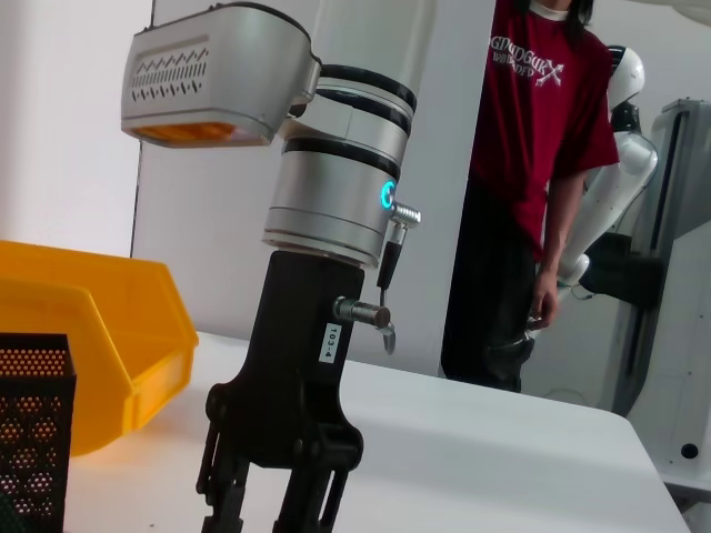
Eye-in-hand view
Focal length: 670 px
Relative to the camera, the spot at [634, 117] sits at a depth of 190.7cm.
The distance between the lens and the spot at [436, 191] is 77.5cm.
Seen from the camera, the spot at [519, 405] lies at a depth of 69.5cm.
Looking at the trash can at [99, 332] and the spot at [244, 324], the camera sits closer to the trash can at [99, 332].
